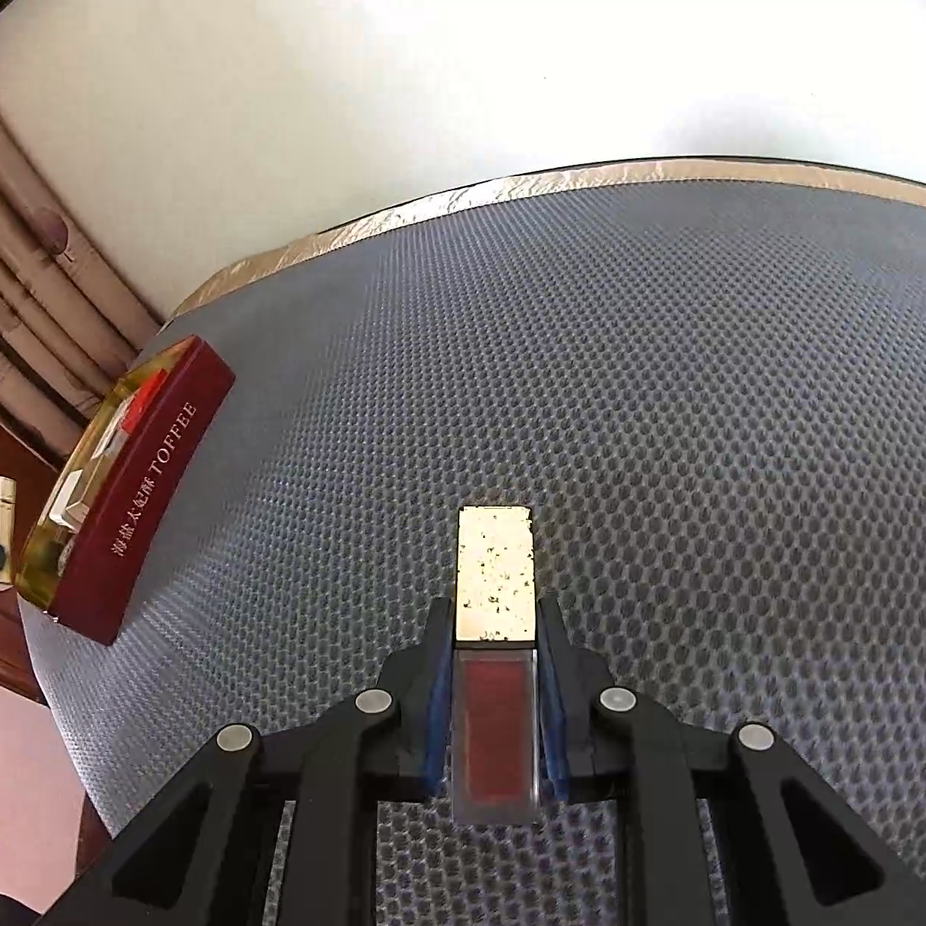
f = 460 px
width of the speckled gold cap located at (496, 577)? Use a full sentence.
Edge to edge, the speckled gold cap located at (496, 577) spans 1.9 cm.
Can you tell me which is farther away, the bare tabletop located at (757, 434) or the tin located at (144, 496)? Use a full sentence.
Of the bare tabletop located at (757, 434) and the tin located at (144, 496), the one with the larger depth is the tin.
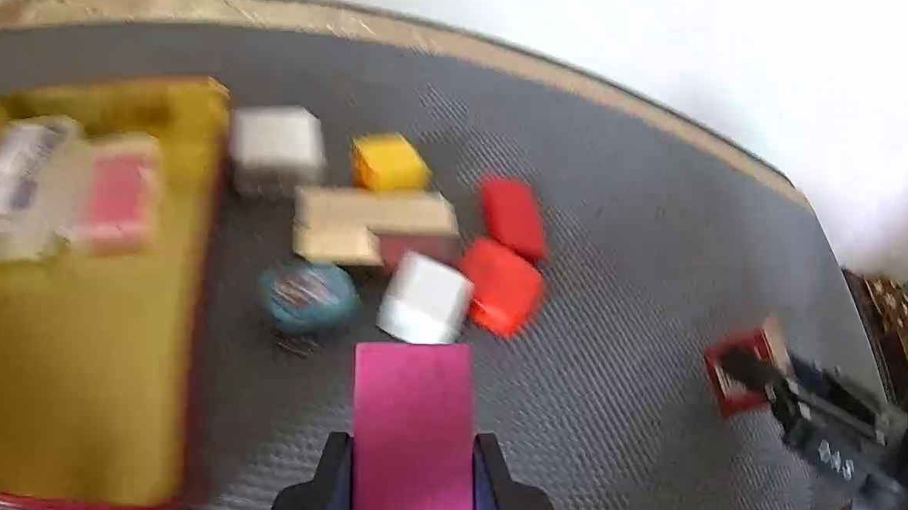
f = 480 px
width of the yellow box located at (387, 162)? Use a full sentence.
Edge to edge, the yellow box located at (387, 162) spans 4.0 cm.
Can you tell me which is farther away, the magenta flat box located at (412, 443) or the blue oval tin located at (307, 295)? Use a full sentence.
Of the magenta flat box located at (412, 443) and the blue oval tin located at (307, 295), the one with the larger depth is the blue oval tin.
